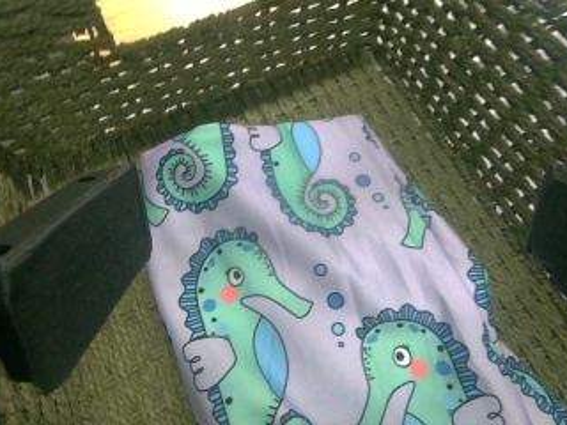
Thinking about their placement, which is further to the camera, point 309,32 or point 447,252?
point 309,32

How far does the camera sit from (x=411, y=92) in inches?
10.33

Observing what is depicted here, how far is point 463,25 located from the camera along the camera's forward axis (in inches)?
7.61

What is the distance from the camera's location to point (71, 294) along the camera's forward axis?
6.8cm

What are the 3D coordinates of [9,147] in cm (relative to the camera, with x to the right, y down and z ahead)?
(-15.5, -3.7, 22.9)

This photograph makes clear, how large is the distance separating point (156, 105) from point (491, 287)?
0.232m

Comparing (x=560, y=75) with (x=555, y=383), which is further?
(x=555, y=383)

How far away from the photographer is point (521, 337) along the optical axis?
0.201 meters

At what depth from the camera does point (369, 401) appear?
6.56 inches

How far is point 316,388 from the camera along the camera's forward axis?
0.558ft

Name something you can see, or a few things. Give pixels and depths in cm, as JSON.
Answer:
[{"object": "cloth", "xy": [318, 293], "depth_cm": 18.6}]

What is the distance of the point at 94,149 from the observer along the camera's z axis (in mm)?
251

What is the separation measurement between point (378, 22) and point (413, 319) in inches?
7.88

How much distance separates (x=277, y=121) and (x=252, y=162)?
64 mm

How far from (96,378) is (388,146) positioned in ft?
0.694

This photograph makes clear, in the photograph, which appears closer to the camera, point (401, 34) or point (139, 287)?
point (139, 287)

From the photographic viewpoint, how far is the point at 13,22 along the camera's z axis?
170 millimetres

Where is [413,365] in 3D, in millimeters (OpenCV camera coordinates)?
(60, 71, 173)
